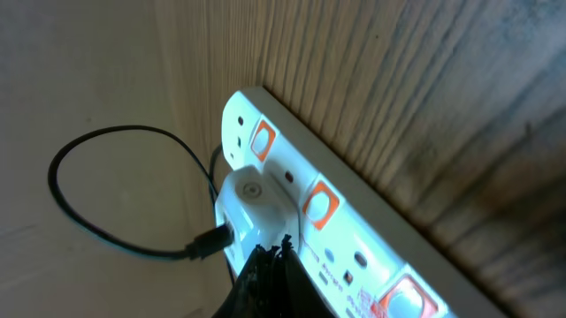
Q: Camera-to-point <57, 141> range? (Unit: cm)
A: About 41.6 cm
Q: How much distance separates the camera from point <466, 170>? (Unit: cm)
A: About 9.9 cm
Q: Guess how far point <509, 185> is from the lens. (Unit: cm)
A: About 8.9 cm
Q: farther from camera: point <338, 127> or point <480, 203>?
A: Point <338, 127>
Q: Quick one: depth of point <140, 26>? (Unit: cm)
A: About 37.2 cm
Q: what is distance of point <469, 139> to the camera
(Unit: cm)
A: About 9.5 cm
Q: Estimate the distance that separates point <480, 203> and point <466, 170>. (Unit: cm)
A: About 1.2 cm
